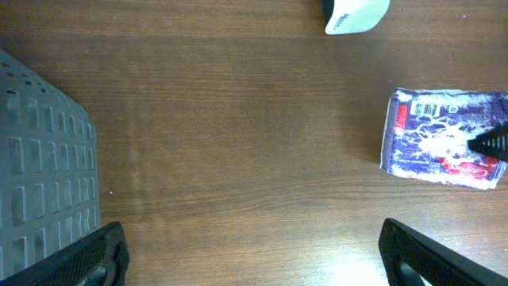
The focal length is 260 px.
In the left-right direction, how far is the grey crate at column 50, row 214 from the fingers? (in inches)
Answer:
left 7.2 inches
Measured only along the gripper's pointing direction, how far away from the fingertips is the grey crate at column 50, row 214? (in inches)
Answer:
~4.2 inches
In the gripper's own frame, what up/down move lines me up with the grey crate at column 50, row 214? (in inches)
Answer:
down 3.4 inches
